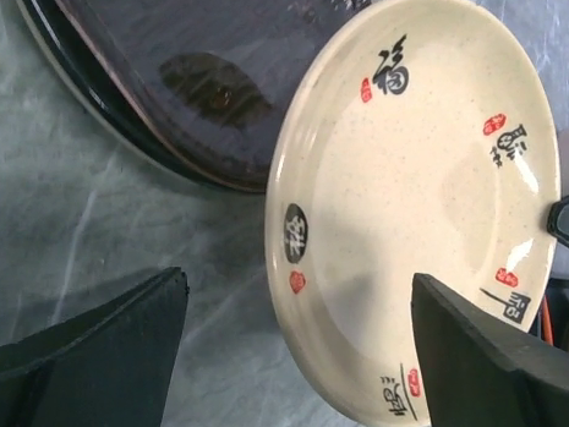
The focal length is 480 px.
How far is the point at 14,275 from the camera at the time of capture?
13.4 centimetres

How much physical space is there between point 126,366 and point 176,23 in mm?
103

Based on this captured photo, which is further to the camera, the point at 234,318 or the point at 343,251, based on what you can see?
the point at 234,318

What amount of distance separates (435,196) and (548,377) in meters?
0.123

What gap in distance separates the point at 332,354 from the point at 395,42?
0.101m

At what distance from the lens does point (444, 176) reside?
0.186m

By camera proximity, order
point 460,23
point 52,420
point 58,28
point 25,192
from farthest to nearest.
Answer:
point 460,23
point 25,192
point 58,28
point 52,420

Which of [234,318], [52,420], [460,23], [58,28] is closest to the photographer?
[52,420]

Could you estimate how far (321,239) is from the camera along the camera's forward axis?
0.487 ft

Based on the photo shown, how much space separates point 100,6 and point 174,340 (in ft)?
0.299

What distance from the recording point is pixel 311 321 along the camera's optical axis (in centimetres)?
14.0

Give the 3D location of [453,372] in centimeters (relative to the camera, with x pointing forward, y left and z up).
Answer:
(10.1, -3.7, -3.5)

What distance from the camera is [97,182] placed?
0.150 meters

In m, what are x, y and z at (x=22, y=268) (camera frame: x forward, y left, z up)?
(0.135, 0.072, -0.015)

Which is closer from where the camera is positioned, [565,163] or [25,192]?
[25,192]

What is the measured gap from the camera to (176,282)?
0.141m

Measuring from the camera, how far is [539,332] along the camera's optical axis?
1.436 ft

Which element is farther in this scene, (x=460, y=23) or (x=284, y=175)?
(x=460, y=23)

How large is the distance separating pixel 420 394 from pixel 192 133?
0.120m

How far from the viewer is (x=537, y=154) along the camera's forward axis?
0.199m

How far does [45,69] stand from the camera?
0.140m

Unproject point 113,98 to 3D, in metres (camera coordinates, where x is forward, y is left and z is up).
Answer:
(0.124, 0.043, 0.029)
